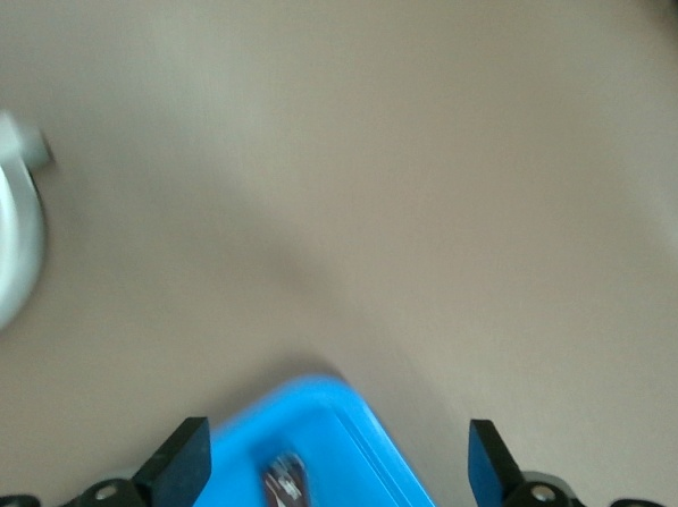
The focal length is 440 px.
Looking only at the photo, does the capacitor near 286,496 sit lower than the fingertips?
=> Yes.
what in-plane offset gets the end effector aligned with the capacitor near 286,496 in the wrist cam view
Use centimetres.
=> Aligning the claw with the capacitor near 286,496 in the gripper frame takes 4.0 cm left and 8.5 cm down.
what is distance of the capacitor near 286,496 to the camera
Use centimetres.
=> The z-distance from the camera to the capacitor near 286,496 is 27.4 cm.
